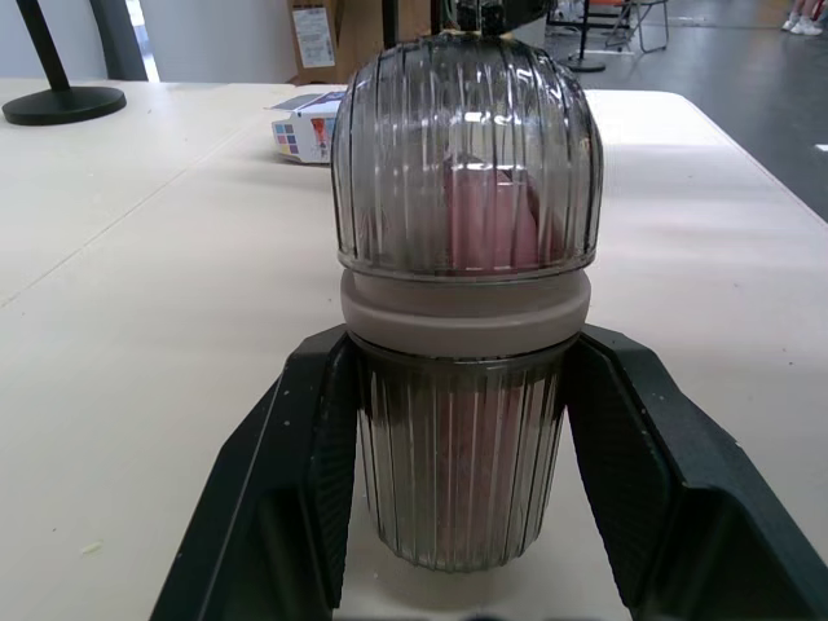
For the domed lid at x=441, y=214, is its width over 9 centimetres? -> no
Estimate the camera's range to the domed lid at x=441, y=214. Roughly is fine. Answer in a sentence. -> From the lens, the domed lid at x=441, y=214 is about 3 inches away.
